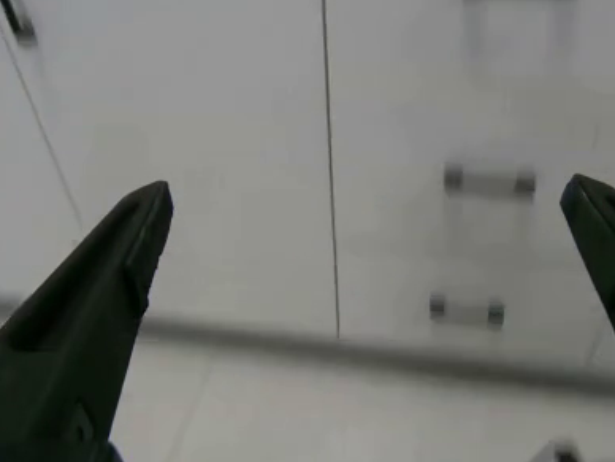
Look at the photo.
Please report the distance between the lens and the point at (481, 353). Answer in millimetres.
755 mm or so.
Find the difference in distance from the camera, the point at (427, 367) versus the point at (452, 311). Answer in millimetres.
That's about 140 mm.
How far is the point at (30, 453) from where the picture was taken in millimetres?
Roughly 66 mm from the viewpoint.
Please report the distance between the lens and the point at (292, 310). Answer in millimetres.
Estimated at 788 mm.
Work out how far the point at (585, 416) is from the camera's viewpoint. Answer in millimetres.
Looks like 773 mm.
If I'm looking through this camera, how far away is the point at (311, 437) in millimetres?
Maybe 785 mm.
